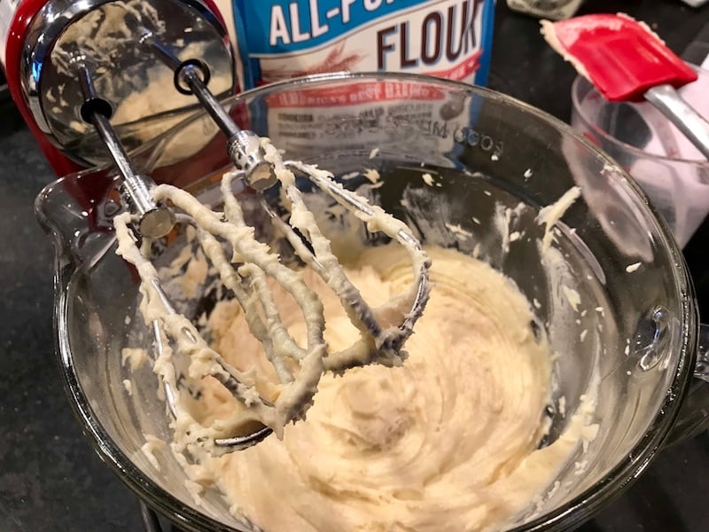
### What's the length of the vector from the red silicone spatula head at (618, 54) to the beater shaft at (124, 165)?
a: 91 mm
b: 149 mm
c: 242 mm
c: 242 mm

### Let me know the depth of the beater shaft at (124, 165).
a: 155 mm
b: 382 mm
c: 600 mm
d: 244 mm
b: 382 mm

